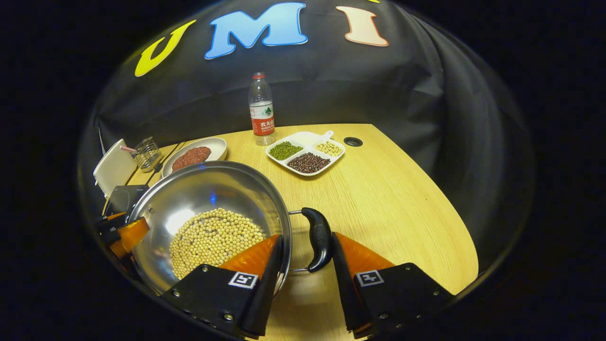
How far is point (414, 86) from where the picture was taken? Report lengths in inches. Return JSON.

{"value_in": 14.6}

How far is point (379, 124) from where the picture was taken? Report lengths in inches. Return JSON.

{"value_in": 19.9}

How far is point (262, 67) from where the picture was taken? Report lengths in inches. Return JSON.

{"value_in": 13.8}

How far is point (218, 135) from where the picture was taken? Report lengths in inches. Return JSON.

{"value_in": 19.0}

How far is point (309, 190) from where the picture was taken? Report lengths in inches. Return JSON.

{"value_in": 10.5}

